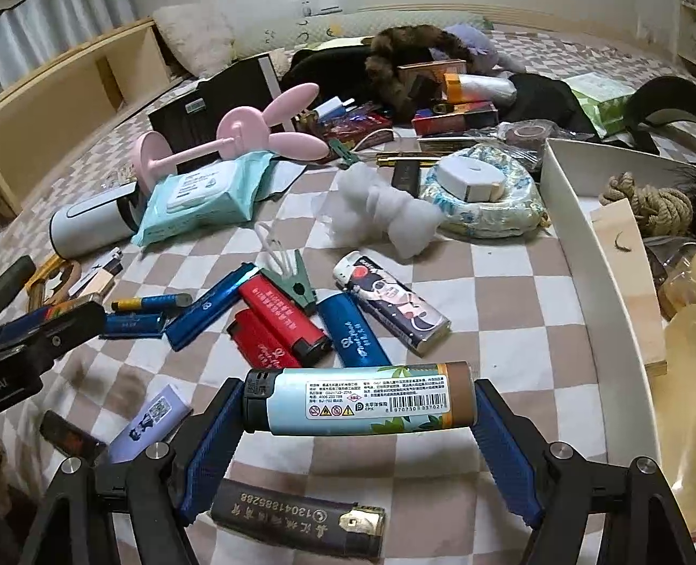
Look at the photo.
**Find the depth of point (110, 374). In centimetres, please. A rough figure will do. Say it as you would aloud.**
nineteen centimetres

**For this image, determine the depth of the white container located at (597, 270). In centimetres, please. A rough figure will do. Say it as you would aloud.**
thirteen centimetres

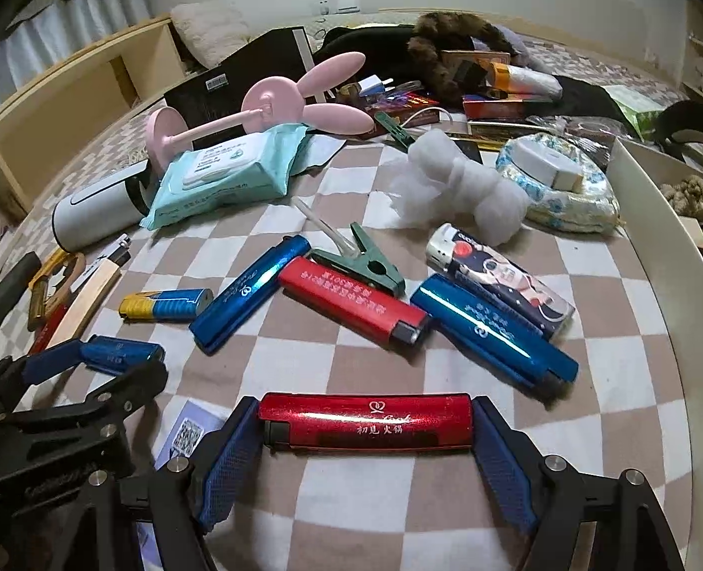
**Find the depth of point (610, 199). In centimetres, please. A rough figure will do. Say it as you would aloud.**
fourteen centimetres

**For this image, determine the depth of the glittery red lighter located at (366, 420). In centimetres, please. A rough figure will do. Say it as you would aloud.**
ten centimetres

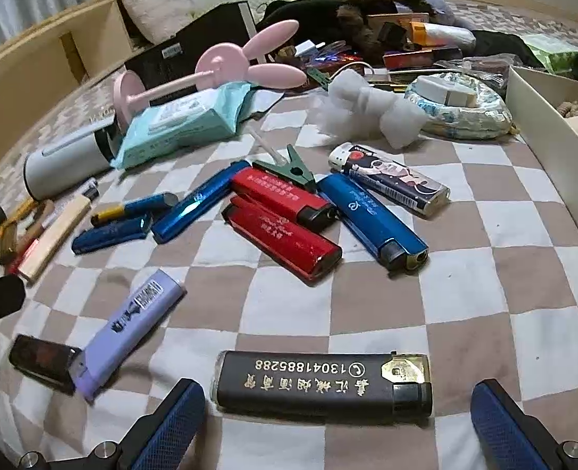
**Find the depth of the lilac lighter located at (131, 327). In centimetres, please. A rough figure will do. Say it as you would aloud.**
fourteen centimetres

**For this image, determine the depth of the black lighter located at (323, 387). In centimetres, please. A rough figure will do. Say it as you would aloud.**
ten centimetres

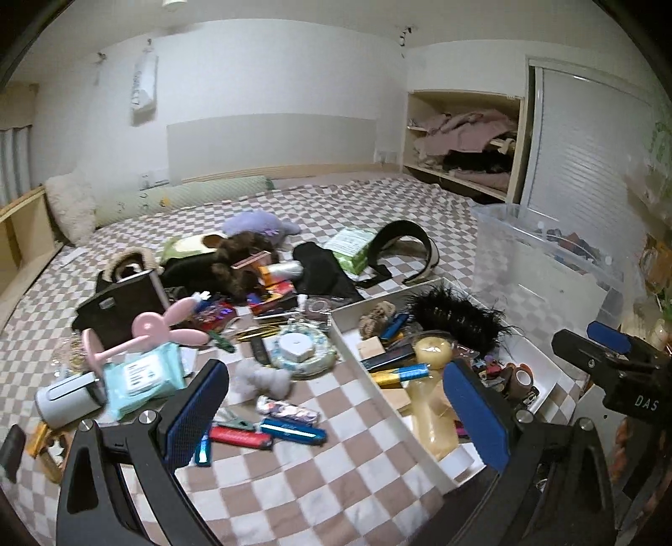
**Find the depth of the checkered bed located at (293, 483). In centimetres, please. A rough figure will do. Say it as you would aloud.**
twenty-two centimetres

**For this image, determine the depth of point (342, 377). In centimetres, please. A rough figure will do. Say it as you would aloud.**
thirty-six centimetres

